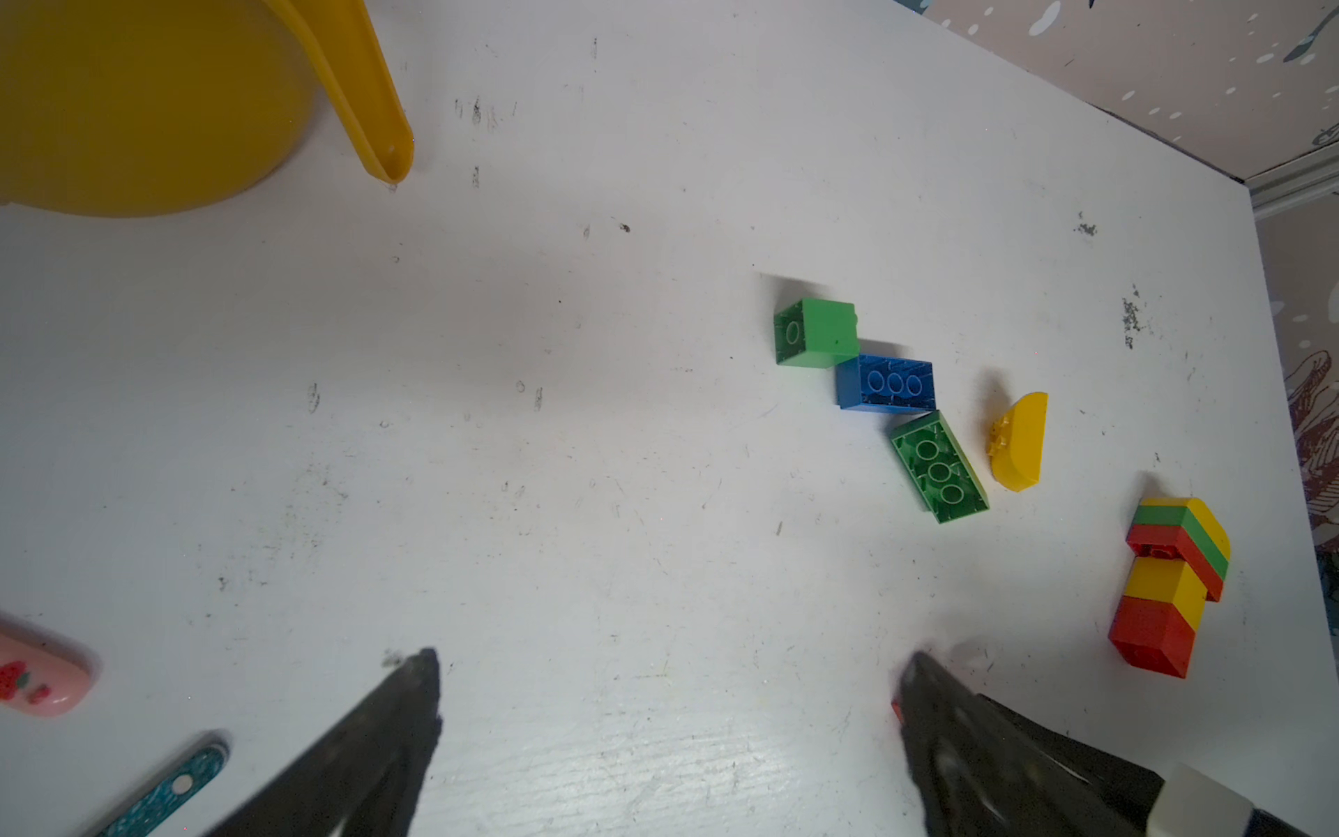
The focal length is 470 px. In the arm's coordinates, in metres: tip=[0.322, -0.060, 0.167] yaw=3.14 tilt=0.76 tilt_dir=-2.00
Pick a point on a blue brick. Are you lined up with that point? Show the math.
Blue brick: pixel (881, 385)
Going straight down, the gripper lands at: (554, 581)
Error right in the image ≈ 0.197 m
Error up in the image ≈ 0.105 m
Image right, in the arm's axes = (cos(yaw), sin(yaw)) = (cos(3.14), sin(3.14)) = (-1.000, 0.002)
Image up, in the arm's axes = (-sin(yaw), cos(yaw)) = (-0.002, -1.000)
Move = error right * image right + error up * image up = 0.197 * (-1.000, 0.002) + 0.105 * (-0.002, -1.000) = (-0.197, -0.105) m
Target = tip + move = (0.322, -0.060) + (-0.197, -0.105) = (0.125, -0.165) m
Length of the move = sqrt((-0.197)^2 + (-0.105)^2) = 0.223 m
Lined up (within 0.02 m)? 0.223 >= 0.02, so no
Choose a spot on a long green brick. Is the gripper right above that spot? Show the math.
Long green brick: pixel (927, 448)
Going straight down, the gripper lands at: (554, 581)
Error right in the image ≈ 0.237 m
Error up in the image ≈ 0.069 m
Image right, in the arm's axes = (cos(yaw), sin(yaw)) = (cos(3.14), sin(3.14)) = (-1.000, 0.002)
Image up, in the arm's axes = (-sin(yaw), cos(yaw)) = (-0.002, -1.000)
Move = error right * image right + error up * image up = 0.237 * (-1.000, 0.002) + 0.069 * (-0.002, -1.000) = (-0.237, -0.069) m
Target = tip + move = (0.322, -0.060) + (-0.237, -0.069) = (0.085, -0.129) m
Length of the move = sqrt((-0.237)^2 + (-0.069)^2) = 0.247 m
Lined up (within 0.02 m)? 0.247 >= 0.02, so no
